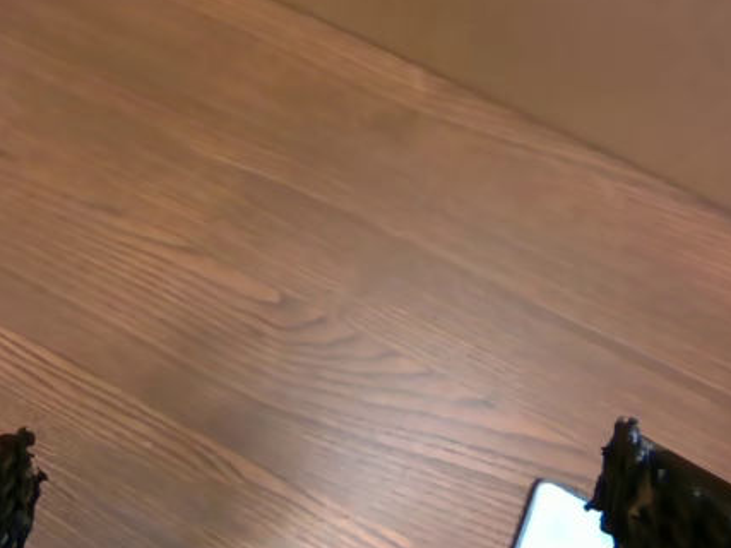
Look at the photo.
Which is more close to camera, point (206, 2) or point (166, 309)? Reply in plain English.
Point (166, 309) is in front.
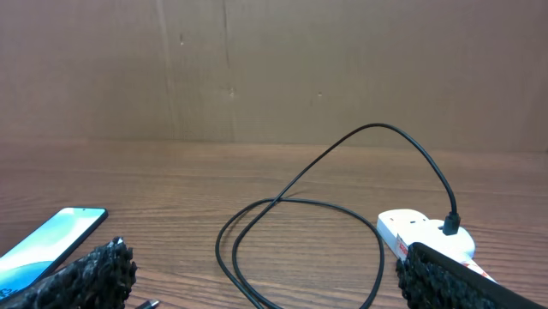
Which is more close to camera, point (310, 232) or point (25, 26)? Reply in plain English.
Point (310, 232) is in front.
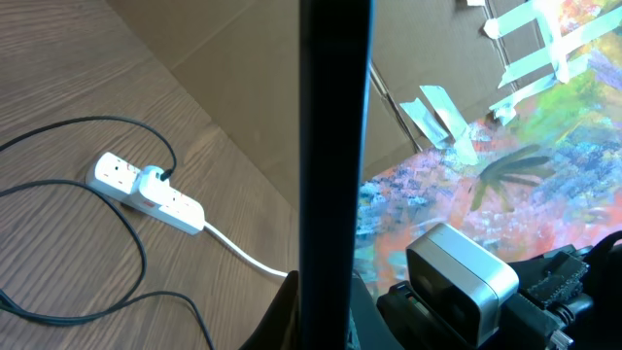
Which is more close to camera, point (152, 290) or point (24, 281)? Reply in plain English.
Point (24, 281) is in front.
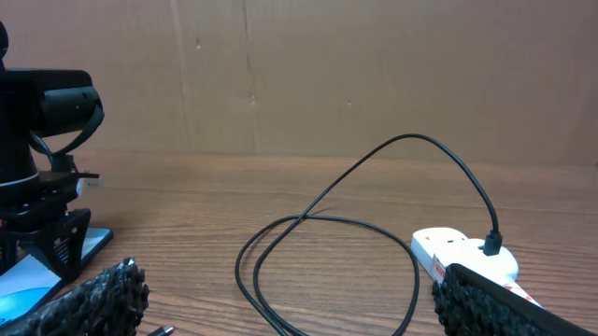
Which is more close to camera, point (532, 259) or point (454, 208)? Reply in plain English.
Point (532, 259) is in front.
